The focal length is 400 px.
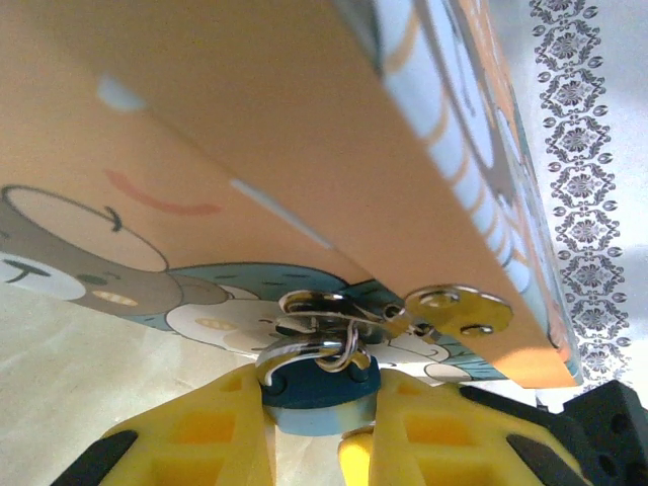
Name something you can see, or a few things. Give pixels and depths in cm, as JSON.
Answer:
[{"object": "padlock", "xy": [322, 391], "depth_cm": 7.9}]

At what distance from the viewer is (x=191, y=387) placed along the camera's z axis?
116mm

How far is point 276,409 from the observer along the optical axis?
7.9 centimetres

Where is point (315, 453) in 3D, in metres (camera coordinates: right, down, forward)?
(-0.001, 0.082, 0.158)

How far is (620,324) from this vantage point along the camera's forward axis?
20.17 inches

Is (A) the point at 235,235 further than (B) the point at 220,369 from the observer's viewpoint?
No

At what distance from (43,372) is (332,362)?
0.064 metres

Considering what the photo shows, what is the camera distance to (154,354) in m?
0.107

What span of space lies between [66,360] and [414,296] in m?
0.080

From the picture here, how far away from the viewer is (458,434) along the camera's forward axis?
7.2 centimetres

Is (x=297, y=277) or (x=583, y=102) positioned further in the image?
(x=583, y=102)

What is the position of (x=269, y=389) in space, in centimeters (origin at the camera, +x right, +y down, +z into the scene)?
(-1.0, 2.9, 8.1)

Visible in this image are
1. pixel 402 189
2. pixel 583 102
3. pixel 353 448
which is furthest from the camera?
pixel 583 102

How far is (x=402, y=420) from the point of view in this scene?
6.9cm

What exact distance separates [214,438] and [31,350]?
47 millimetres

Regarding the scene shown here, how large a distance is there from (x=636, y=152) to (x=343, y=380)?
1.865ft

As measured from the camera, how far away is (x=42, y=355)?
86 millimetres

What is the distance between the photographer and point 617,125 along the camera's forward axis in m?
0.484
